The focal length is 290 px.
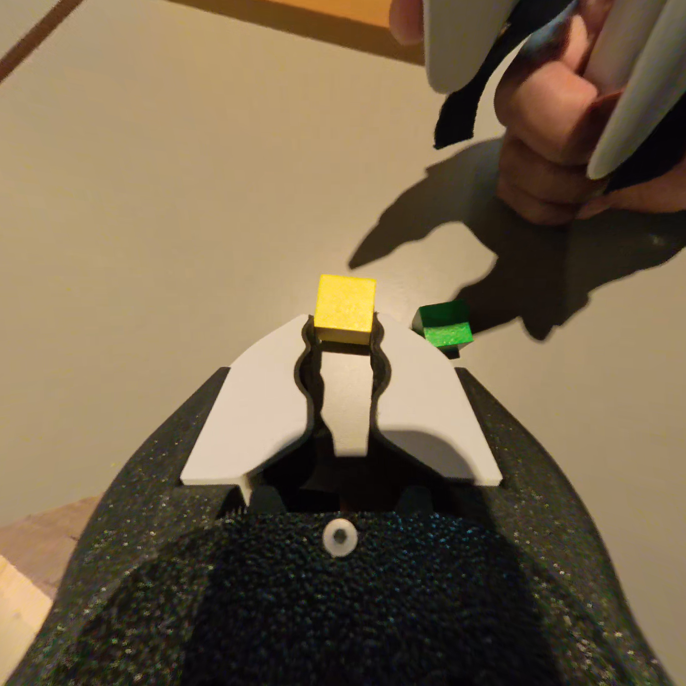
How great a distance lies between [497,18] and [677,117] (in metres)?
0.060

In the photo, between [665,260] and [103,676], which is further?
[665,260]

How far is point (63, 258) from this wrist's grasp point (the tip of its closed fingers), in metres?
0.177

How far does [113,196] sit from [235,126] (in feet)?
0.296

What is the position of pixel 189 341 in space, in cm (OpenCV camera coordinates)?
(-8.3, -0.1, 15.6)

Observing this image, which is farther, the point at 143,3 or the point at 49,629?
the point at 143,3

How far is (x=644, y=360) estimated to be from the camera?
0.136 m

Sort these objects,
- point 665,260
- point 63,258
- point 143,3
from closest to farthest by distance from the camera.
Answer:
point 665,260 < point 63,258 < point 143,3

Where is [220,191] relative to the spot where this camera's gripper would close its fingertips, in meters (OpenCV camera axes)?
(-0.076, -0.084, 0.034)

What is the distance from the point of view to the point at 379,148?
0.176 meters

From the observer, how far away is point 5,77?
0.216 meters

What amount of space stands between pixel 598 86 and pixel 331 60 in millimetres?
170

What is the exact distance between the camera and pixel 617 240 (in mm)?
151

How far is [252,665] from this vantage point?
1.47 inches

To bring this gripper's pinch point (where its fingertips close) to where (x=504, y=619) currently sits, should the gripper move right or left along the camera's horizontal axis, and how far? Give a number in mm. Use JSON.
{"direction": "right", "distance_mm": 24}

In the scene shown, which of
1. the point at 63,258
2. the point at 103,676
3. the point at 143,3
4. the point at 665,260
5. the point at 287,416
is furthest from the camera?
the point at 143,3

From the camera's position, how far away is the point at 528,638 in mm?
40

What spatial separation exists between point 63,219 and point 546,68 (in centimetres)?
26.0

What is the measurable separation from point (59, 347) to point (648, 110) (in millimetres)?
249

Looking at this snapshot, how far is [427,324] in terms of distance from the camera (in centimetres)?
12.7

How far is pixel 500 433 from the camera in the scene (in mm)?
74

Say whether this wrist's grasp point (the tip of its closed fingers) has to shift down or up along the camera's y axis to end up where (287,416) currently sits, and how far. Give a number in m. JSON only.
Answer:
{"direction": "down", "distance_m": 0.029}

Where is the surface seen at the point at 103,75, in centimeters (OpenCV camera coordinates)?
(-17.4, -19.4, 20.9)

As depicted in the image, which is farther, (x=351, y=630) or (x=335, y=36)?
(x=335, y=36)

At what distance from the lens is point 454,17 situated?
0.277 feet

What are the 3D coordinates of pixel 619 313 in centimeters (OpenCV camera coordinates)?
(13.6, -1.5, 14.2)

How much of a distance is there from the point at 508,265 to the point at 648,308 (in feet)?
0.222
